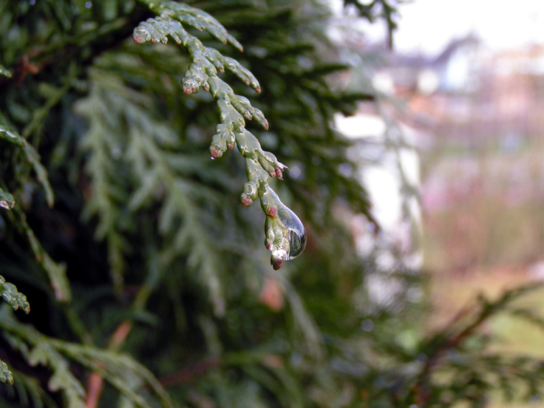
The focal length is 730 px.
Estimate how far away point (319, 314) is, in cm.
16.9
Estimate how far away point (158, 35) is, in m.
0.08
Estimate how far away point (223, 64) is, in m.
0.08
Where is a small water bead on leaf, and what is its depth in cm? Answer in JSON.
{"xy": [293, 232], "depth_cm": 7.7}
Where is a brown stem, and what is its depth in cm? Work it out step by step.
Position in the image: (190, 372)
Edge pixels: (160, 384), (221, 360)
Size in pixels = √((221 − 160)² + (384 − 360)²) = 66 px
Real size ≈ 1.2 cm
Distance from the camera = focal length × real size ÷ size in pixels = 730 × 1.2 ÷ 66 = 13.3 cm
